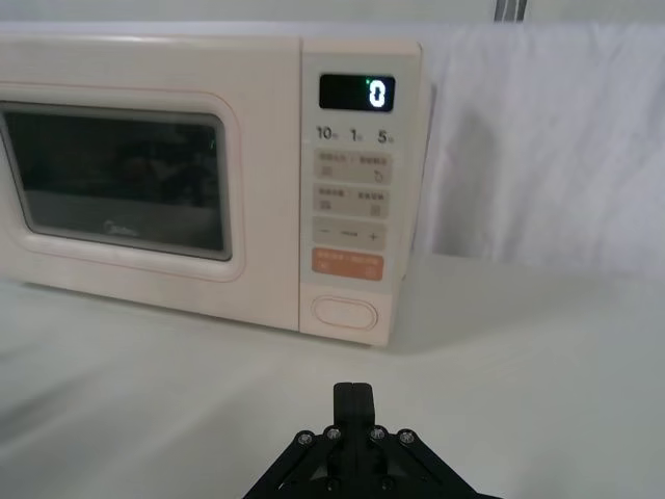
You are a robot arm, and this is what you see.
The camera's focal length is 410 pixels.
What depth would a depth sensor at the camera report for the button at (345,311)? Measure in cm.

34.3

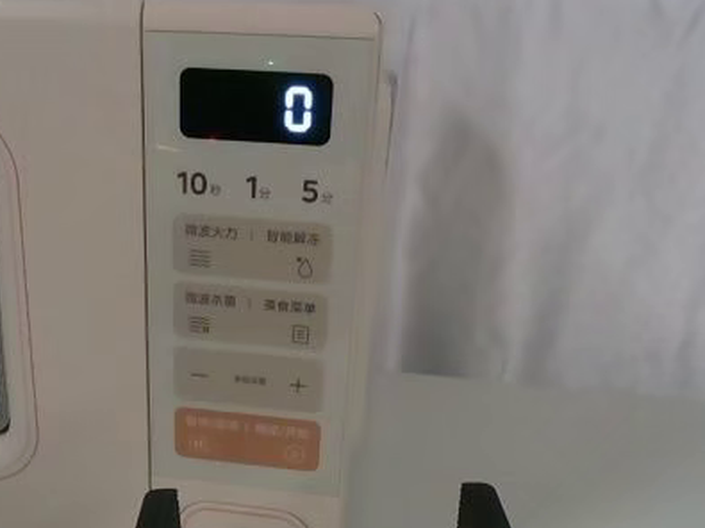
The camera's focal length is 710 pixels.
What depth would a depth sensor at the camera report for the spot at pixel (636,106)? Measure in cm.

55.4

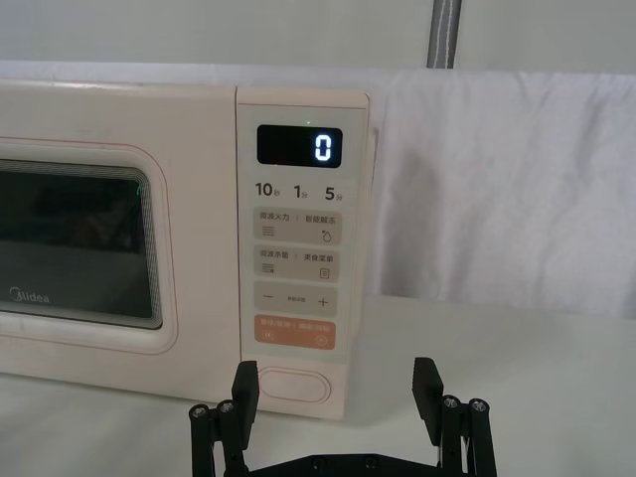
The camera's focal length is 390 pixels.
What depth would a depth sensor at the camera report for the spot at pixel (304,408)? Measure in cm.

29.7

